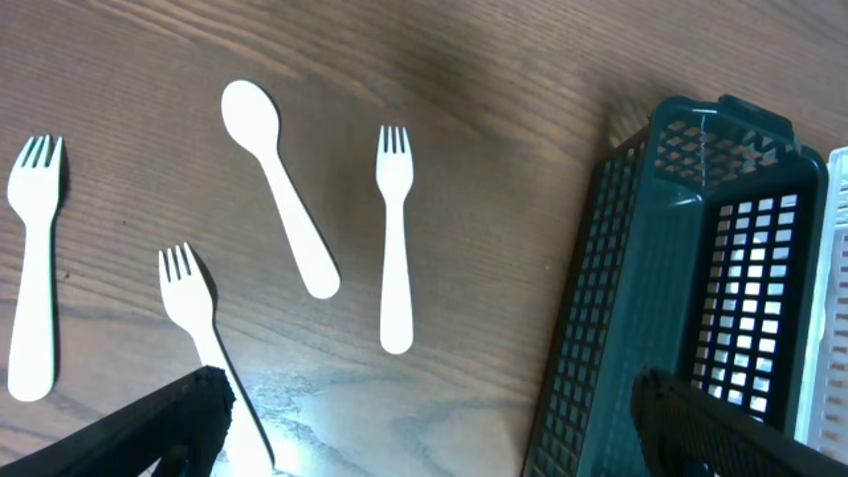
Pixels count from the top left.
planar end effector move to the white basket @ column 823, row 406 (centimeters; positive means right and down) = [31.4, 19.6]
fingertips to the black basket @ column 687, row 297 (centimeters) = 31.7
jaw tip to the spoon @ column 252, row 119 distance (centimeters) = 25.8
the white basket @ column 823, row 406 distance from lens (centimeters) = 33.8
